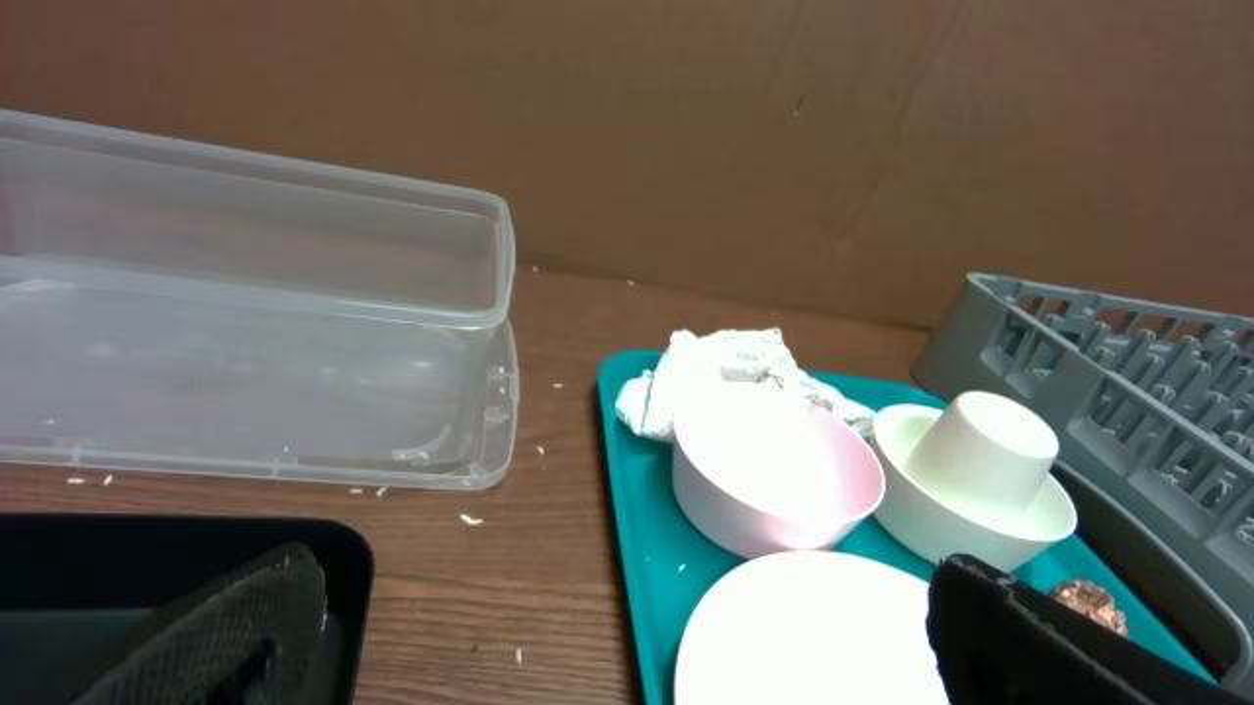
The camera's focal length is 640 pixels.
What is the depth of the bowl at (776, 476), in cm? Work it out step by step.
True size ≈ 11.5 cm
Edge pixels: (673, 470), (880, 470)
Size in pixels = 880 − 673 = 207 px
Distance from the camera = focal length × true size ÷ size in pixels = 640 × 11.5 ÷ 207 = 35.6 cm
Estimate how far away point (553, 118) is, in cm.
53.3
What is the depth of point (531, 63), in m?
0.507
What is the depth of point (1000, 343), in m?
0.509
